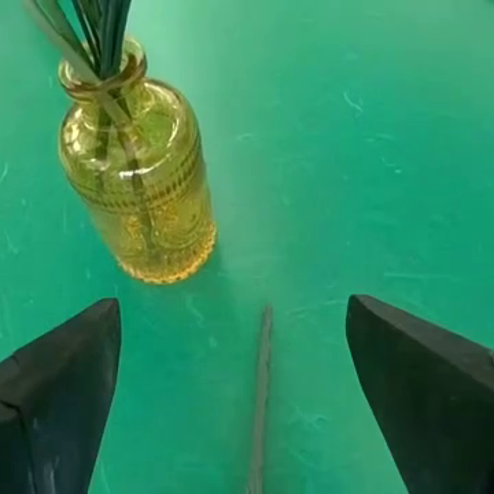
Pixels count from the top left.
the yellow vase at x=129, y=142 grasp width = 5.7 centimetres
